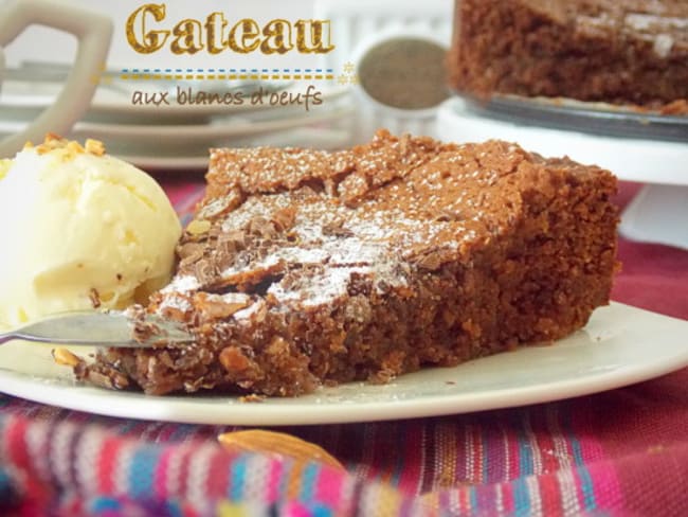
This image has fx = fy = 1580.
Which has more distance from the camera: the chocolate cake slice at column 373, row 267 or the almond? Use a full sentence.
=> Between the almond and the chocolate cake slice at column 373, row 267, the greater distance from the camera belongs to the chocolate cake slice.
